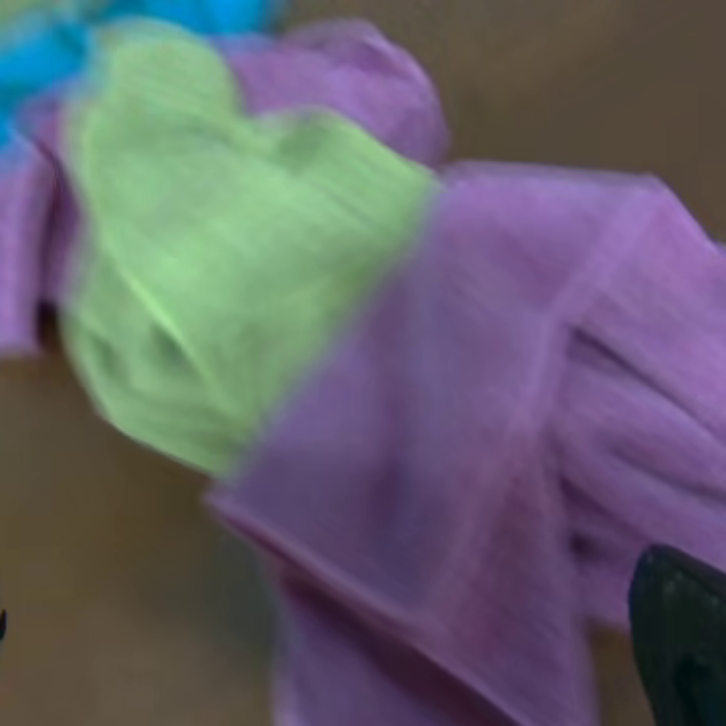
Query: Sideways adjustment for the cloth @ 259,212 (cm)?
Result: left: 2 centimeters
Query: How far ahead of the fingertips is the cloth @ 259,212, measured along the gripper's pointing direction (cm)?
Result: roughly 16 centimeters
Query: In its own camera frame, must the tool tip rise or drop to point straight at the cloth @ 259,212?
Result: up
